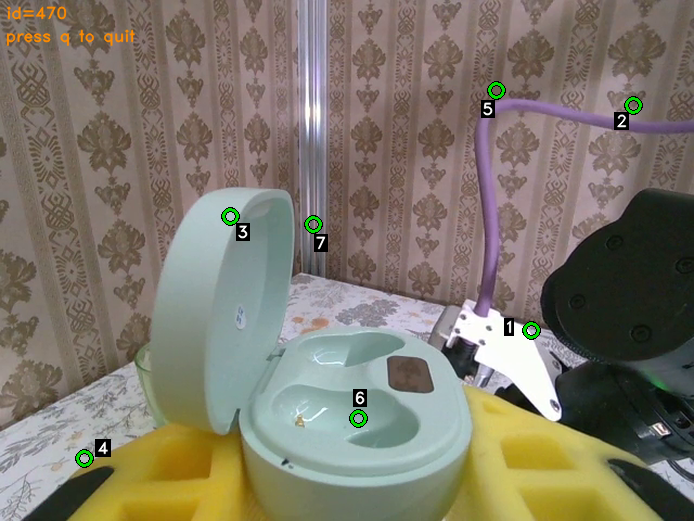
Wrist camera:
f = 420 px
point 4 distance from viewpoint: 42 cm
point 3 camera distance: 6 cm
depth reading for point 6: 7 cm
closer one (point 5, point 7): Point 5
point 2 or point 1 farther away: Point 1
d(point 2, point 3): 73 cm
